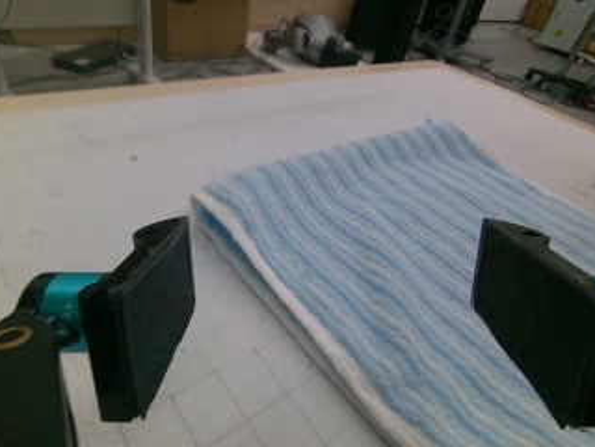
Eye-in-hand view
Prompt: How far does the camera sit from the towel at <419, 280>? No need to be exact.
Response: ~23 cm.

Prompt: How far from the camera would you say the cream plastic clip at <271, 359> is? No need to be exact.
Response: I don't see the cream plastic clip anywhere in the frame.

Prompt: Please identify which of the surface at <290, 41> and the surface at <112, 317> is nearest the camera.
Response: The surface at <112, 317>.

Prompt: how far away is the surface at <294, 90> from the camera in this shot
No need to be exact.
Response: ~44 cm.

